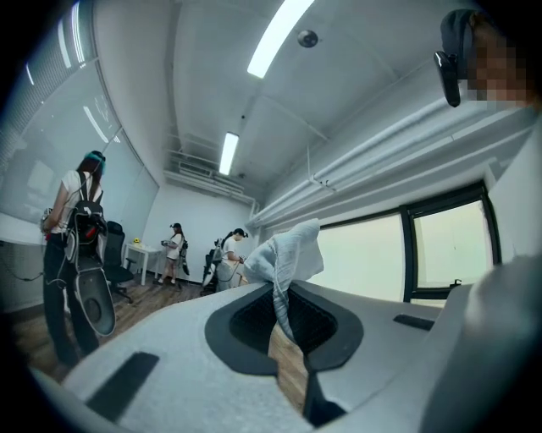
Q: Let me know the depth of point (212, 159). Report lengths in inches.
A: 119.5 inches.
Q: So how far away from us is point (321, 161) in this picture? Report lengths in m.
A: 1.902 metres.
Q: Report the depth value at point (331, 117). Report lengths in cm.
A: 162.4 centimetres.
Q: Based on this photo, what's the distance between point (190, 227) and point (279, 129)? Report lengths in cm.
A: 321.2 centimetres.
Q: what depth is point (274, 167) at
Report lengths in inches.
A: 120.7 inches.
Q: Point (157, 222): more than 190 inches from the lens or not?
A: No.
